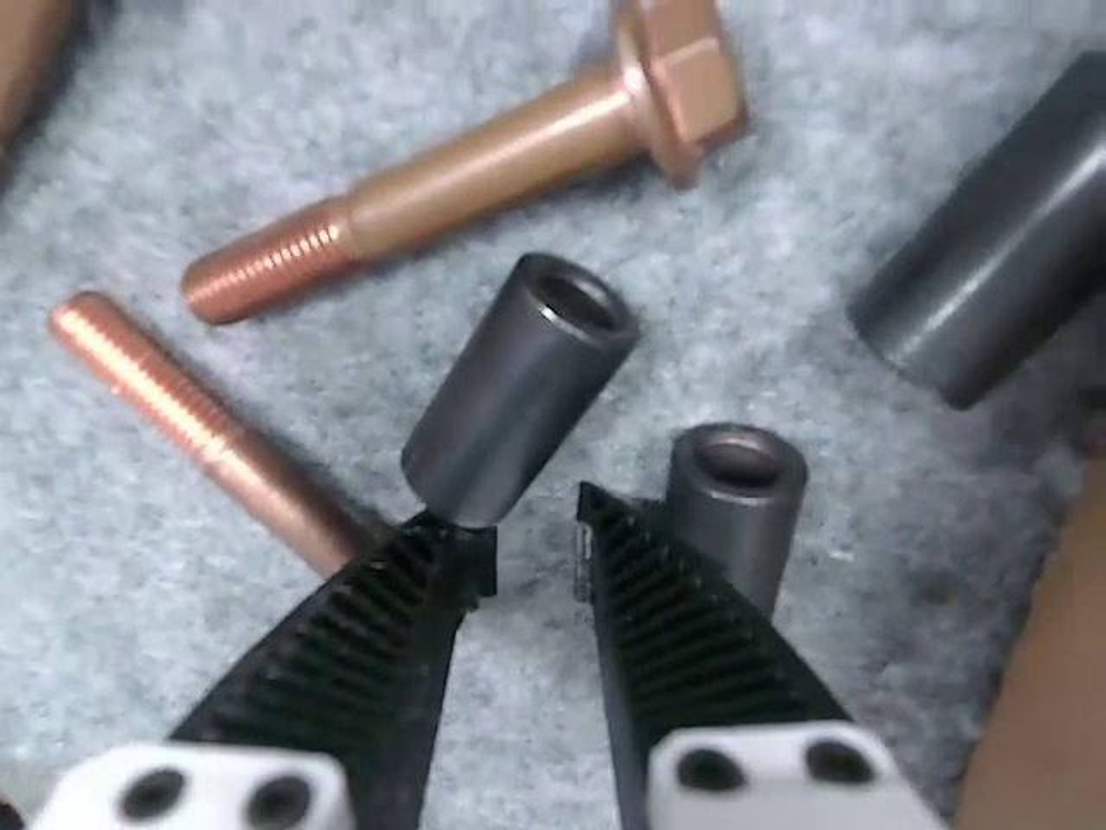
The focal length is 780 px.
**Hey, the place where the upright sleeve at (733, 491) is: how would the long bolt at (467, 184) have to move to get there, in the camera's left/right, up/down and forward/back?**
1.3 inches right, then 1.4 inches down, then 0.4 inches forward.

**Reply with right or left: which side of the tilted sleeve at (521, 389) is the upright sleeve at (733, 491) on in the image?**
Right.

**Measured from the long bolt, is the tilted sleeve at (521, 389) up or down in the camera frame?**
Down.

